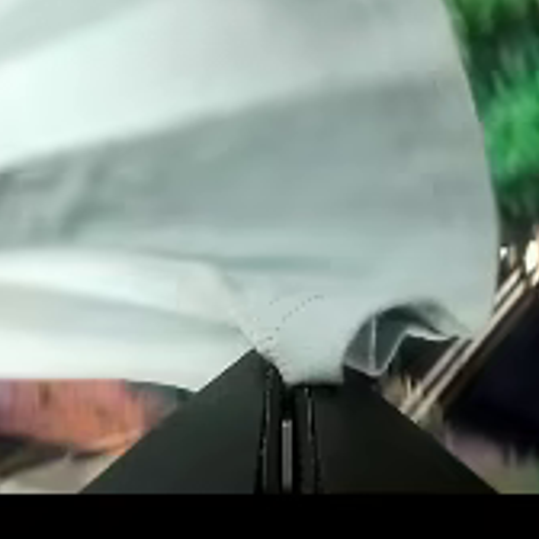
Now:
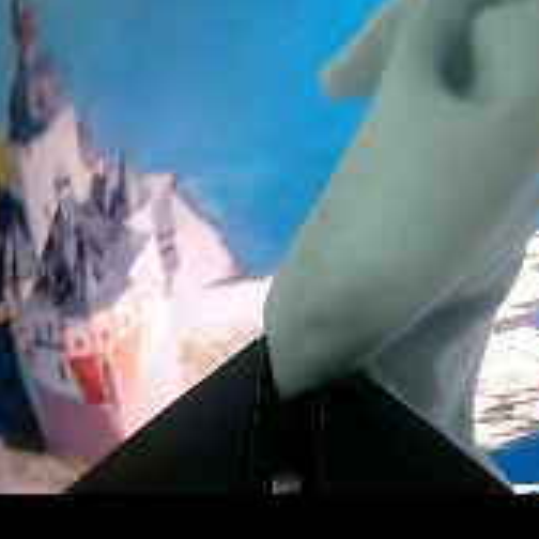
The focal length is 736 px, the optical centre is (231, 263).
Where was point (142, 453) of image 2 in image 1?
on the gripper
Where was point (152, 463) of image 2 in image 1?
on the gripper
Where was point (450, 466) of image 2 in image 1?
on the gripper
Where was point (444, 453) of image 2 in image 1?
on the gripper
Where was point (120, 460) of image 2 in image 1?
on the gripper
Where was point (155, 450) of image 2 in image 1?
on the gripper
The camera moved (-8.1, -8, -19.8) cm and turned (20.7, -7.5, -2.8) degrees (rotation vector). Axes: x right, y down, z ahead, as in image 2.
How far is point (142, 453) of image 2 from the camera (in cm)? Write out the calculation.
Match in image 1: it moves with the camera, so can't triangulate
Estimated depth ≈ 11.4 cm
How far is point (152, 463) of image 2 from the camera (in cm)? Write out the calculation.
Match in image 1: it moves with the camera, so can't triangulate
Estimated depth ≈ 11.1 cm
